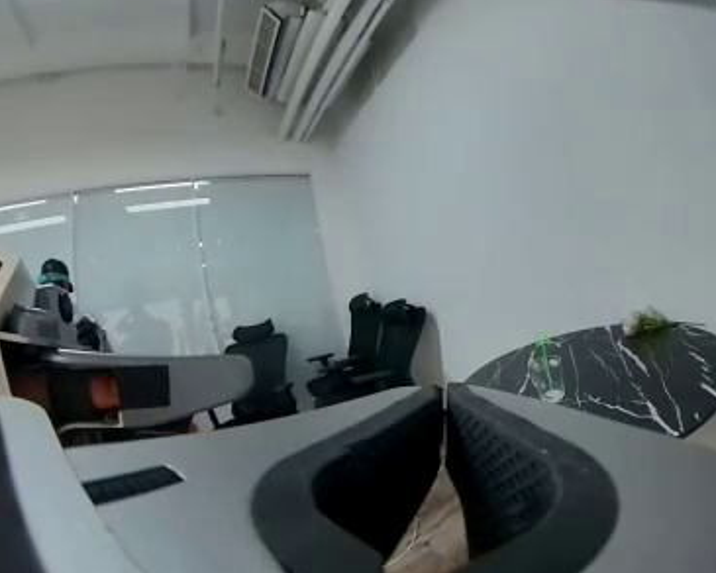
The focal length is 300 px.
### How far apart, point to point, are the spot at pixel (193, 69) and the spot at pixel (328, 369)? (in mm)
They're about 3270 millimeters apart.

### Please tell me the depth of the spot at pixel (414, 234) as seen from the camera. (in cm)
Depth: 208.3 centimeters.

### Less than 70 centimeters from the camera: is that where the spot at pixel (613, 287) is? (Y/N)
N

